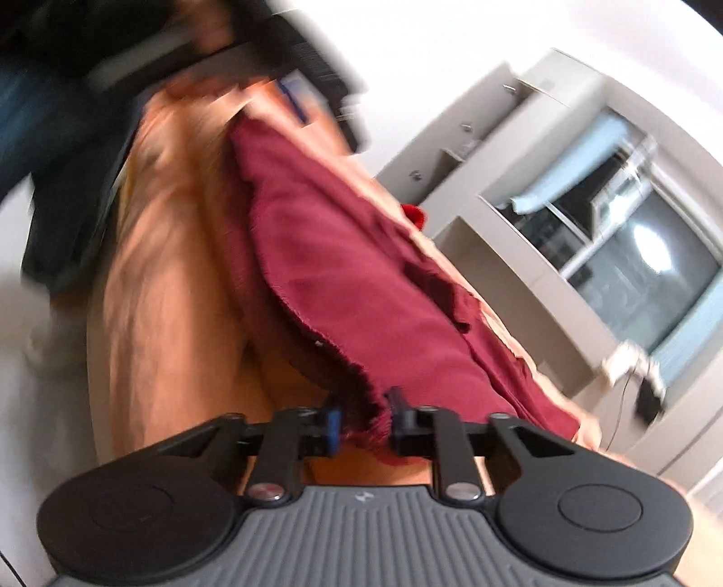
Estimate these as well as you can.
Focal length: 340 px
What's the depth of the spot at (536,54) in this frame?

About 1.80 m.

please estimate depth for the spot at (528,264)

About 1.81 m.

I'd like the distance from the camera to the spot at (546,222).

About 2.43 m.

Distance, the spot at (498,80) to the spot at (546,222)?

About 1.23 m.

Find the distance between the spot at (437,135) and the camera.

About 2.14 m.

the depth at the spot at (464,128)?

About 2.17 m.

